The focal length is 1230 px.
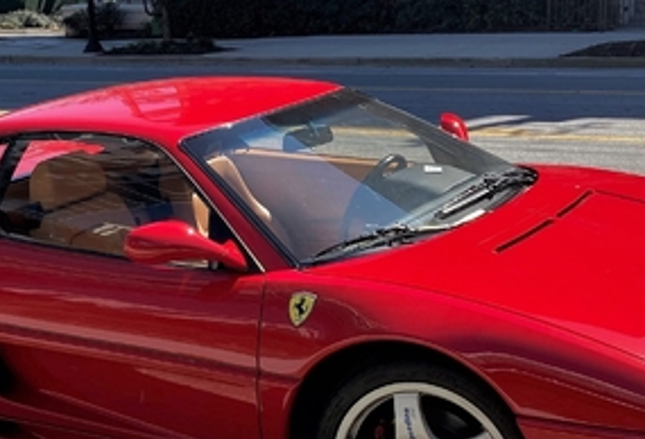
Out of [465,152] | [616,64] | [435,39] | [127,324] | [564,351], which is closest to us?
[564,351]

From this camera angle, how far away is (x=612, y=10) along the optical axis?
23.2 metres

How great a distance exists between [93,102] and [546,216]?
5.69 feet

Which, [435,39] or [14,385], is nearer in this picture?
[14,385]

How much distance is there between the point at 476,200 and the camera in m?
4.24

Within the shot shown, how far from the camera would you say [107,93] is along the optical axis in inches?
190

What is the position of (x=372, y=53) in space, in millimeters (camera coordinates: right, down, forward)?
(836, -2793, 20522)

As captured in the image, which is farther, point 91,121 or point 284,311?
point 91,121

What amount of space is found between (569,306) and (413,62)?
645 inches

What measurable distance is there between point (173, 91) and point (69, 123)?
518 mm

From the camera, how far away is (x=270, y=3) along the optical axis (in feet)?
87.3

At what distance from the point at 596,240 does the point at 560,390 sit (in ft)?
2.69

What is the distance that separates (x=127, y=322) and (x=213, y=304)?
0.34 meters

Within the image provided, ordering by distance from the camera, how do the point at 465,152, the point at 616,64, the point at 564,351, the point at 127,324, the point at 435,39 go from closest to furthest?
the point at 564,351 → the point at 127,324 → the point at 465,152 → the point at 616,64 → the point at 435,39

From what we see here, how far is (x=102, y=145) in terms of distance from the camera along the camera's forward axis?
425cm

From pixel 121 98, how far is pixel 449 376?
1.93 metres

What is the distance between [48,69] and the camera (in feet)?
71.3

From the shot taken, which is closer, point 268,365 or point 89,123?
point 268,365

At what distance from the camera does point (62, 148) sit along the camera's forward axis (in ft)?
14.4

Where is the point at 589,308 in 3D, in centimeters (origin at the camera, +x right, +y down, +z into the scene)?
(72, 24, 333)

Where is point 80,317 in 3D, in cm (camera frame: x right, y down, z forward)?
(-77, 31, 396)

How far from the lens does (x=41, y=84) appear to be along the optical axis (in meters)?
18.1

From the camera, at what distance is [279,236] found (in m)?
3.76
